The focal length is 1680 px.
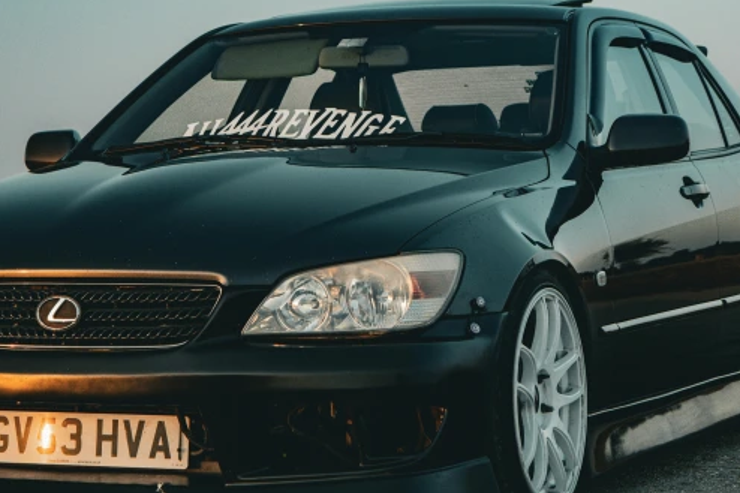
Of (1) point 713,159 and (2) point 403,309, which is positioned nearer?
(2) point 403,309

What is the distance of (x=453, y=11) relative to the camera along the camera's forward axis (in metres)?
5.90

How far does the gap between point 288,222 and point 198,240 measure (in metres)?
0.24

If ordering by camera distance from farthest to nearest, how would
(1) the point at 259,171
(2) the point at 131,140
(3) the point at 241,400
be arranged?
(2) the point at 131,140 → (1) the point at 259,171 → (3) the point at 241,400

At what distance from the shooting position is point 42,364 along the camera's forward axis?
13.6ft

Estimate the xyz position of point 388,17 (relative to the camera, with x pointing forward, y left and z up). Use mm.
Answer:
(5937, -65, 808)

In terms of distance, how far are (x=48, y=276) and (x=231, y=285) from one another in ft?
1.62

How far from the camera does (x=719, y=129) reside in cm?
691

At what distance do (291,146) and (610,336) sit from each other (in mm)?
1143

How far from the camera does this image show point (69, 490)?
13.6 feet

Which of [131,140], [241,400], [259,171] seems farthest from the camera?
[131,140]

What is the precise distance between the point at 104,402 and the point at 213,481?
33 centimetres

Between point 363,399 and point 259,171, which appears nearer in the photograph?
point 363,399

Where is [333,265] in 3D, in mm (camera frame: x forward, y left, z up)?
(4172, 91, -48)

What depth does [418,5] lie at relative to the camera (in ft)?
19.9

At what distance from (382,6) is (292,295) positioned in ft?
7.40

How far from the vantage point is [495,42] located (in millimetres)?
5735

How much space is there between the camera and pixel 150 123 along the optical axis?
5881 millimetres

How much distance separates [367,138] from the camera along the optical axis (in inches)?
208

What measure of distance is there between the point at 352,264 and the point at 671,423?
1.96m

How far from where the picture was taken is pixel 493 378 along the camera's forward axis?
4258 mm

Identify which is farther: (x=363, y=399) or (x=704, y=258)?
(x=704, y=258)

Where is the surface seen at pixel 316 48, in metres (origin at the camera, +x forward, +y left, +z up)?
(5.96, 0.19, 0.70)
